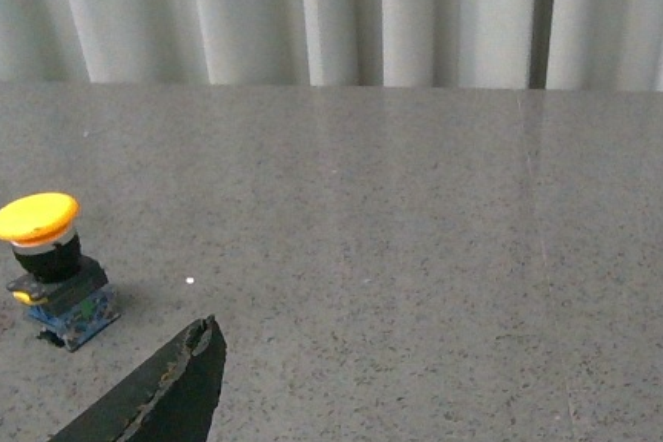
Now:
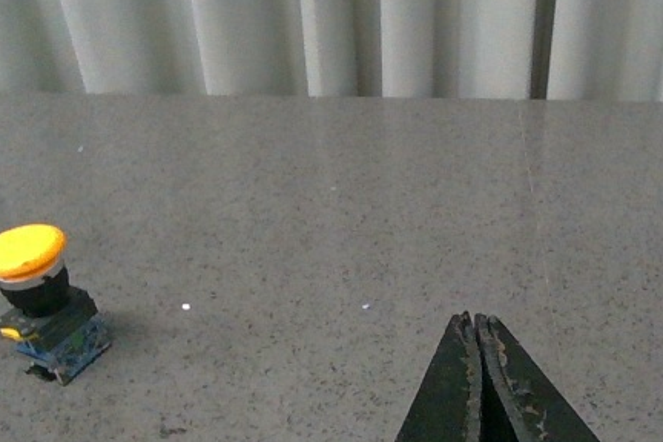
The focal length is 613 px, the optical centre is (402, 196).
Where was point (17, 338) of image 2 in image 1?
[28, 302]
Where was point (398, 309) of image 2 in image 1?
[398, 283]
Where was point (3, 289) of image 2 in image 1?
[17, 253]
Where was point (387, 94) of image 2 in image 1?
[388, 83]
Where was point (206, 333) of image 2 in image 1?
[210, 305]
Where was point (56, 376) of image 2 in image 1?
[64, 343]
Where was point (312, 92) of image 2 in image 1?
[313, 82]
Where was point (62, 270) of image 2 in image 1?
[73, 238]
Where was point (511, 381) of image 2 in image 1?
on the gripper
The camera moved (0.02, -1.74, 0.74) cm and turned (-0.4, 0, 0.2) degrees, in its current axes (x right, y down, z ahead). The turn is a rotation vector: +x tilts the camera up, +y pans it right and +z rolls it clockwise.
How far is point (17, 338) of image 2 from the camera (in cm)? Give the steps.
In image 1: (28, 302)
Lens distortion: small
Without the rotation = (28, 302) rotated by (0.4, 0, -0.2) degrees = (29, 299)
Disparity in y = 299 - 338 = -39 px
Pixels from centre = 299 - 196 = 103 px
Depth = (focal length * move down - pixels from centre * move ahead) / disparity = (613 * (-1.74) - 103 * 0.74) / (-39) = (-1066.62 - 76.22) / (-39) = -1142.84 / (-39) = 29.3 cm
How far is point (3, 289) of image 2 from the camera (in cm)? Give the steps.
In image 1: (17, 253)
Lens distortion: small
Without the rotation = (17, 253) rotated by (0.4, 0, -0.2) degrees = (17, 250)
Disparity in y = 250 - 289 = -39 px
Pixels from centre = 250 - 196 = 54 px
Depth = (focal length * move down - pixels from centre * move ahead) / disparity = (613 * (-1.74) - 54 * 0.74) / (-39) = (-1066.62 - 39.96) / (-39) = -1106.58 / (-39) = 28.4 cm
